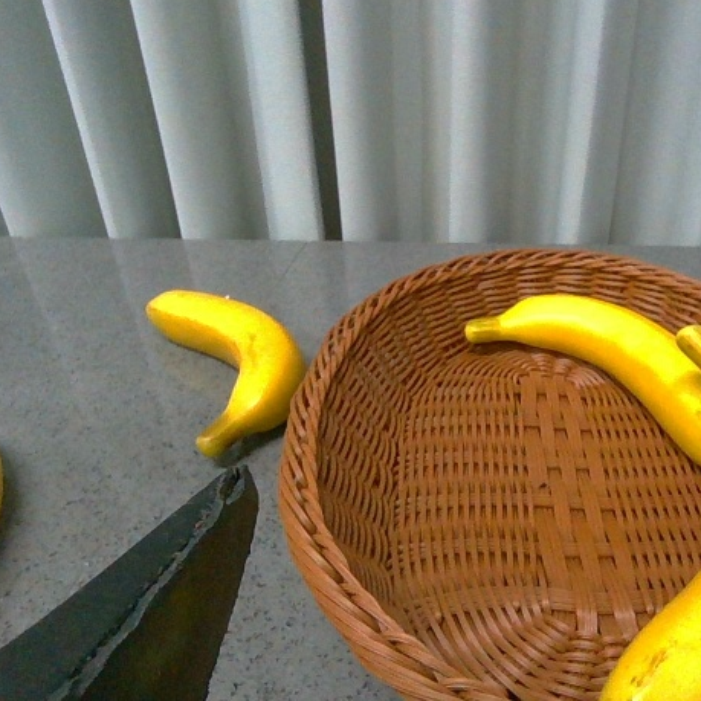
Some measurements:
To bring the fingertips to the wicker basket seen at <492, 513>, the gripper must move 1.9 cm to the right, 14.7 cm down and 13.5 cm forward.
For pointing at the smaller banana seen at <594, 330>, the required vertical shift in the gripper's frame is down.
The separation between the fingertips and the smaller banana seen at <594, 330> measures 29.3 cm.
